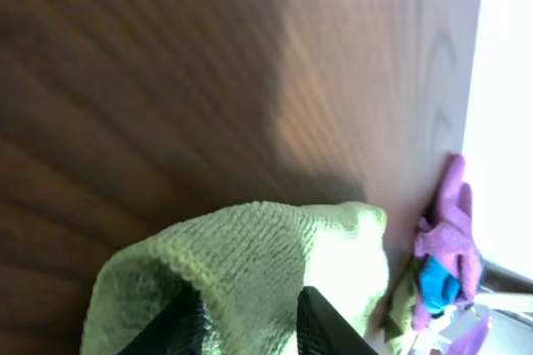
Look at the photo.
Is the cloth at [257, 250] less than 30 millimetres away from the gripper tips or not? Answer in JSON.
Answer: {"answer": true}
